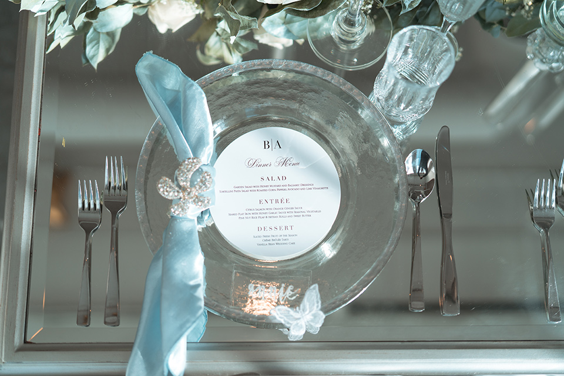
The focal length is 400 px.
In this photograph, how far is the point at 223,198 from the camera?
56 centimetres

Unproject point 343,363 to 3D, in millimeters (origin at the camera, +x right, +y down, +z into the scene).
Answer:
(84, 240, 548)

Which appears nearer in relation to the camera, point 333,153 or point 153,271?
point 153,271

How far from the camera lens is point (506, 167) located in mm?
638

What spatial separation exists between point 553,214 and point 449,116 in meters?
0.22

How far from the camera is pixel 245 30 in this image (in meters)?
0.64

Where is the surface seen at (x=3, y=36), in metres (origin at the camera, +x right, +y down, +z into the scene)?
(-0.58, -0.31, 0.83)

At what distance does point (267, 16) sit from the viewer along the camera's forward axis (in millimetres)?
632

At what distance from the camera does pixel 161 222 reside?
560 millimetres

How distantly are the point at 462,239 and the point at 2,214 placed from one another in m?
0.88

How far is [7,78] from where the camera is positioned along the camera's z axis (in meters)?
0.85

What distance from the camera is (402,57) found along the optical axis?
60cm

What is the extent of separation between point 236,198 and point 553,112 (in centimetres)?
55

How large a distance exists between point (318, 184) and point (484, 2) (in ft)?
1.41

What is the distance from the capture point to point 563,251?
0.61 m

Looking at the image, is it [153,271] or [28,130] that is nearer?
[153,271]

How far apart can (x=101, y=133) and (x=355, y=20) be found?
0.44 metres

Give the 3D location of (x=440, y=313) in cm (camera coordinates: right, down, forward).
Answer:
(23, 18, 57)

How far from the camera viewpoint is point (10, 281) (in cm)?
57

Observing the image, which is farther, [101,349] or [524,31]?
[524,31]

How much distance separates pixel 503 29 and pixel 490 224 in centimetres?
34
